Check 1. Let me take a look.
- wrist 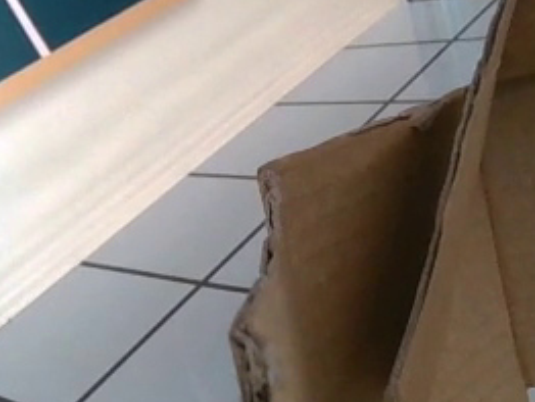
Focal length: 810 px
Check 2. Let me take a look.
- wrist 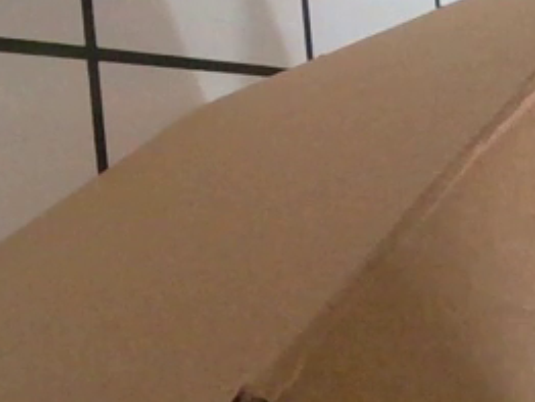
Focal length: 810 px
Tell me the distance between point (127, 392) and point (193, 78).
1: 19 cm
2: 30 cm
1: 19 cm
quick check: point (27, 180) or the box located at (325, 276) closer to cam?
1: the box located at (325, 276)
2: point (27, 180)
1: the box located at (325, 276)
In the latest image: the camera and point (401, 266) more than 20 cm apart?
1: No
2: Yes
1: No
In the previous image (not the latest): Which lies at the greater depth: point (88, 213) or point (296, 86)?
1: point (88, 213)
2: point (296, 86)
2: point (296, 86)
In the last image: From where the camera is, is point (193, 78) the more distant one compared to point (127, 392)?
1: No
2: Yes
2: Yes
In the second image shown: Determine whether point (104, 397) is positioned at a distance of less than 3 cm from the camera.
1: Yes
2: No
2: No
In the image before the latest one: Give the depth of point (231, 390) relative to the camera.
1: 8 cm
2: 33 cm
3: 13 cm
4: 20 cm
2: 33 cm
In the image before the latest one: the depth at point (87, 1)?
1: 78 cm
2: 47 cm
2: 47 cm
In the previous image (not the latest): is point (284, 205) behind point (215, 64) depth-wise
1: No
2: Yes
1: No
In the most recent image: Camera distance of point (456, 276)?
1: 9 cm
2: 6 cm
1: 9 cm
